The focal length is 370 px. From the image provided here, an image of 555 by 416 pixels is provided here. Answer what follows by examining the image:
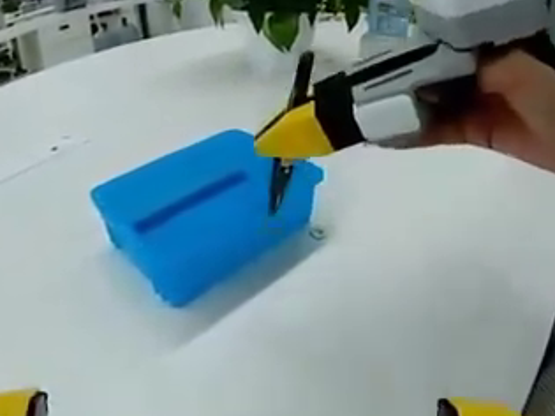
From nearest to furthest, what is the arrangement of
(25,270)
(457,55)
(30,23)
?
(457,55) → (25,270) → (30,23)

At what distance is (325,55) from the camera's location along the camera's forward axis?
2.673 ft

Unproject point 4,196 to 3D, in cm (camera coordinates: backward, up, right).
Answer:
(-36.0, 1.6, -32.7)

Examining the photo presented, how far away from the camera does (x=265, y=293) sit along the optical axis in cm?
27.6

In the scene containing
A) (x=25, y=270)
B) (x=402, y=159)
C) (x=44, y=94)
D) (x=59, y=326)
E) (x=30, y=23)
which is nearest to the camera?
(x=59, y=326)

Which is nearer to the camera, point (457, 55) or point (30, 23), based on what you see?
point (457, 55)

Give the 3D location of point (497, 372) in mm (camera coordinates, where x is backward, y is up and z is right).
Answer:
(-217, -117, 163)

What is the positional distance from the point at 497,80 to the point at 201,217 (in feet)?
0.872

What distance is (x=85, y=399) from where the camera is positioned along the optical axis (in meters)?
0.194

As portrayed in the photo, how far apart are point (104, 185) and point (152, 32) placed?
335.6cm

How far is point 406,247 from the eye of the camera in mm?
320

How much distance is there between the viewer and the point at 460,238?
331 mm

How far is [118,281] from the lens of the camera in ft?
0.905

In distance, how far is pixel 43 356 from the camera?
213mm

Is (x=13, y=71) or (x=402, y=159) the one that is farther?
(x=13, y=71)

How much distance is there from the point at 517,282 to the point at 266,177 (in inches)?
10.58

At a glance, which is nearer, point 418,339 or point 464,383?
point 464,383

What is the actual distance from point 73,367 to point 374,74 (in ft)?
0.897

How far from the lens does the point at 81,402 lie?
192 millimetres

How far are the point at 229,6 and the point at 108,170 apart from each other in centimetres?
36.9

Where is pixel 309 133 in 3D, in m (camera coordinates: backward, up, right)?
(-0.199, 0.041, 0.018)

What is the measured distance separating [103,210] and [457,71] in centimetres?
25.8

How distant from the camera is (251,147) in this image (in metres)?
0.375
